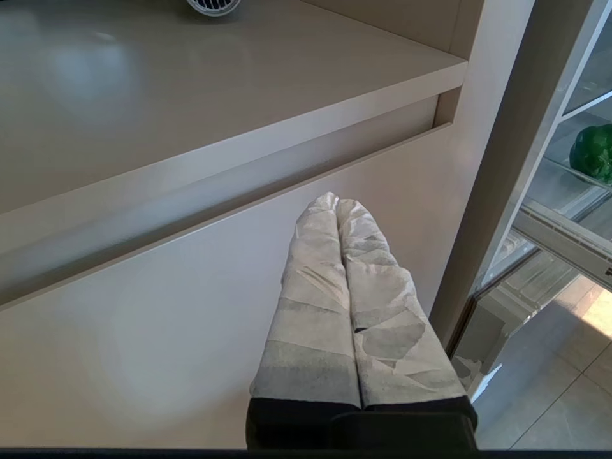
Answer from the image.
<question>Does the pepper at [601, 152] lie beyond 29 centimeters of the camera? Answer in JSON.</question>
<answer>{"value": true}</answer>
<question>What distance separates the pepper at [601, 152] from the spot at [485, 342] (cm)? Answer in JSON.</question>
<answer>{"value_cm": 32.2}</answer>
<question>If you measured straight from the spot at [57, 209] to the spot at [57, 440] with a ruler, what would you get (cm)? Answer in JSON.</question>
<answer>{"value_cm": 18.3}</answer>
<question>How far back from the lens is the spot at [546, 393] (cm)? Answer in JSON.</question>
<answer>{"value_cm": 135.0}</answer>
<question>How much distance separates the camera from the spot at [485, 342] (cm)? Answer in JSON.</question>
<answer>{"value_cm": 55.3}</answer>
<question>Compute the depth of the spot at [57, 440] in camera coordinates. Use cm. Answer in JSON.</question>
<answer>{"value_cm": 27.7}</answer>
<question>How far is the spot at [508, 435] from where the picture was taken (cm)? Answer in JSON.</question>
<answer>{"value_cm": 123.6}</answer>
